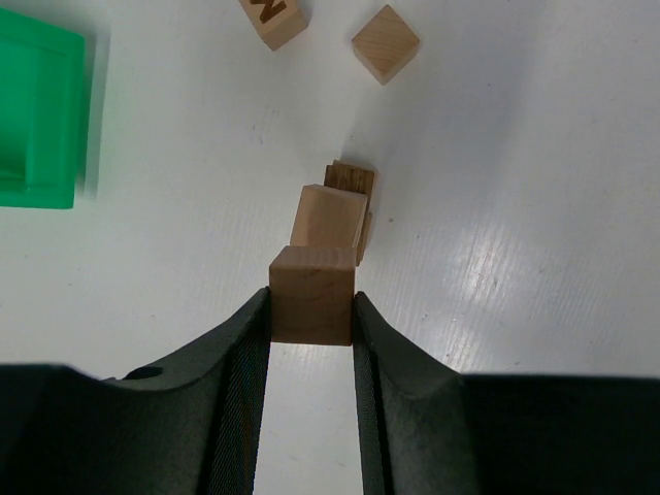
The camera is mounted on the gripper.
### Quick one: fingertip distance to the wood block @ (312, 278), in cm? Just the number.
1.2

